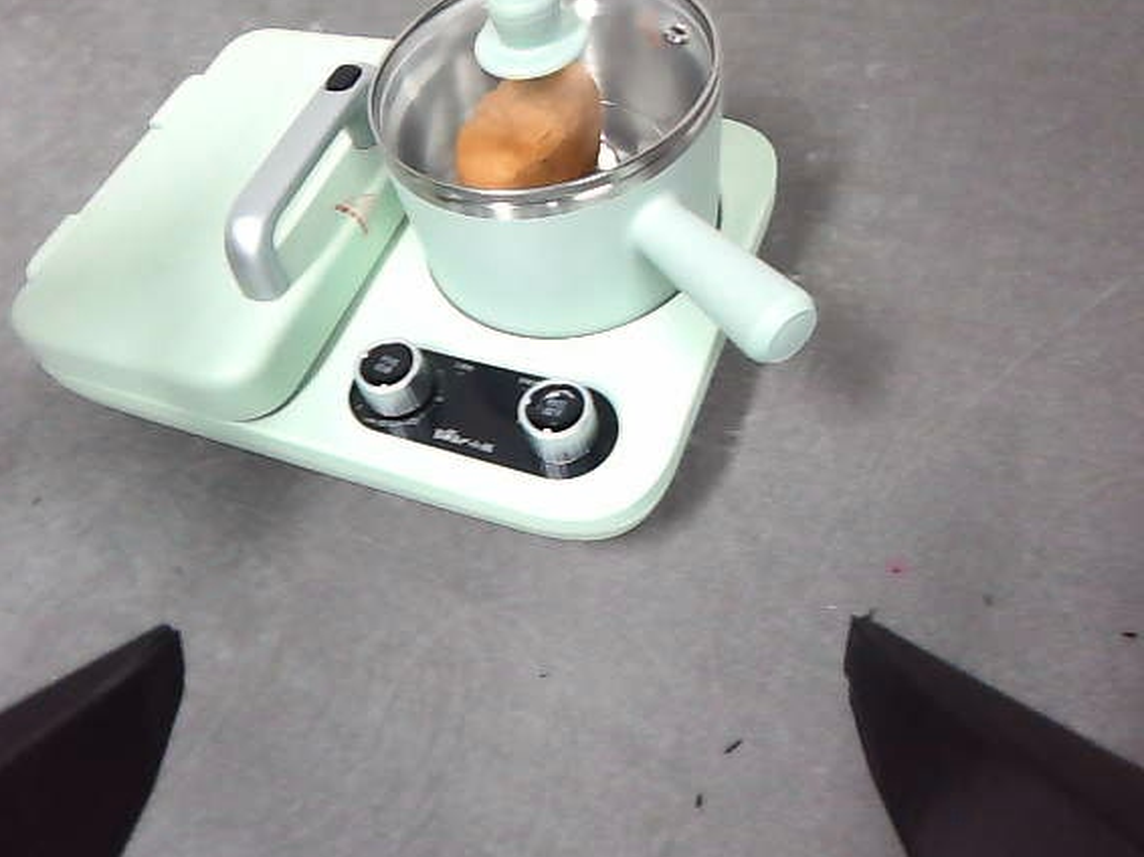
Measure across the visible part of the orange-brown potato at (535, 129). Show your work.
Real size ~ 6.8 cm
Edge pixels: (456, 145), (601, 116)
Size in the image = sqrt((601 - 456)**2 + (145 - 116)**2) = 148 px
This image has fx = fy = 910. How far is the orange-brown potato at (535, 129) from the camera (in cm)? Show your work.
Depth = focal length * real size / size in the image = 910 * 6.8 / 148 = 41.8 cm
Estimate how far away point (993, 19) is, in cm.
58.1
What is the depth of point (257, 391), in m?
0.428
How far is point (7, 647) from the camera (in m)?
0.463
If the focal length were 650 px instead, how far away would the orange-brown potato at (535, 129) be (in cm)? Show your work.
Depth = focal length * real size / size in the image = 650 * 6.8 / 148 = 29.9 cm
